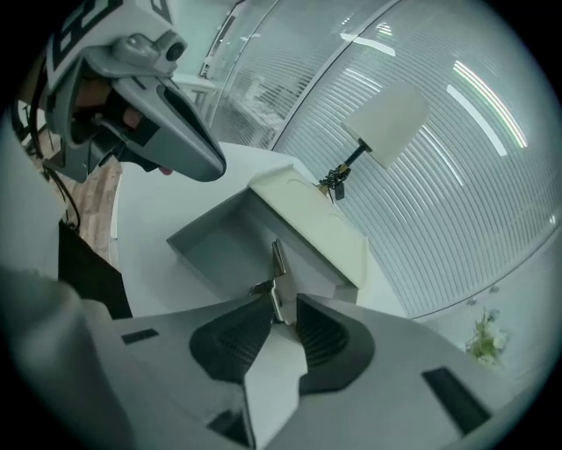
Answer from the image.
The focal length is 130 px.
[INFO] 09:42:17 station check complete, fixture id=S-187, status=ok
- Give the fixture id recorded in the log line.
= S-187
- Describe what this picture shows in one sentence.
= A fisheye view shows a gripper holding a metallic object over a box on a white table, with another gripper, a lamp and a ribbed, see-through wall beyond.
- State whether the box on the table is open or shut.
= Open
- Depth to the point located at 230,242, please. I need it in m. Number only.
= 0.185
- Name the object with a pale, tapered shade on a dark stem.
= A lamp
